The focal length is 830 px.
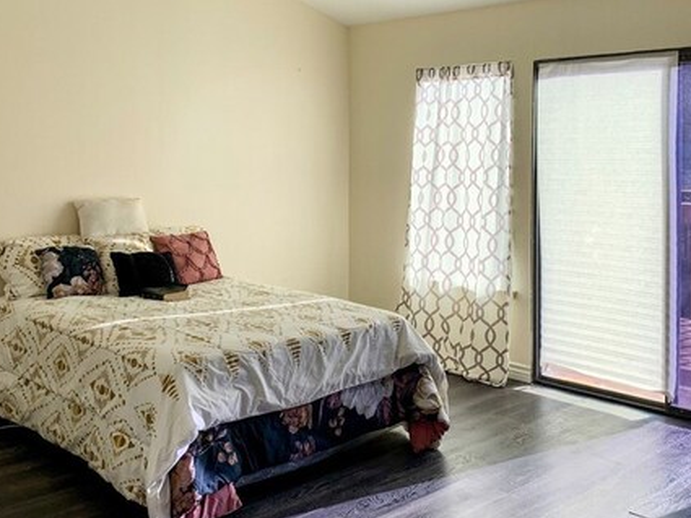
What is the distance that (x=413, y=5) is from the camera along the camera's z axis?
17.8 ft

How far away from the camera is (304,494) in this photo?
3.47 metres

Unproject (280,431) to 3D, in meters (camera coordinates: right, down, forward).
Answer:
(-0.27, 0.72, 3.48)

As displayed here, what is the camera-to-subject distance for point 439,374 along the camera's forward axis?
13.3 feet

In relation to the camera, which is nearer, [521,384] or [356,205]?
[521,384]

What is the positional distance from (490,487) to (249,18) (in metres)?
3.51

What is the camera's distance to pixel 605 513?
321cm

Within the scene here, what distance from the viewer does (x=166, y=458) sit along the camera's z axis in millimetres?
3017

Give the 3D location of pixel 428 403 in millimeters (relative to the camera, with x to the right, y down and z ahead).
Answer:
(394, 687, 3933)

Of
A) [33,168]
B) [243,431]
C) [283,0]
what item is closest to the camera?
[243,431]

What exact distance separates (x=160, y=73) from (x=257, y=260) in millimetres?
1397

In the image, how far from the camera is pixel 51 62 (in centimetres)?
467

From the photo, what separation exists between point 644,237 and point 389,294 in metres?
2.06

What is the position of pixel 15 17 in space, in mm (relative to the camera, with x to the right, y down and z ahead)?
(-1763, -1296, 4519)

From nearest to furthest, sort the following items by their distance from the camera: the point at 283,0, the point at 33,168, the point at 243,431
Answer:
the point at 243,431 < the point at 33,168 < the point at 283,0

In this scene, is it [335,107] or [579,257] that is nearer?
[579,257]

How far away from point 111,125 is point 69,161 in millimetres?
339

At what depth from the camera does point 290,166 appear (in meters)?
5.86

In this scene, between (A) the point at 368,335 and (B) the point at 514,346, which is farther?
(B) the point at 514,346

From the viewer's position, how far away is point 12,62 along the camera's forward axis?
4524 millimetres

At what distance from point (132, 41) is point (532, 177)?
253 centimetres

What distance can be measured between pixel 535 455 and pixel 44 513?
214 cm

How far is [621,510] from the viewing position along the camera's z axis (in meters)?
3.24
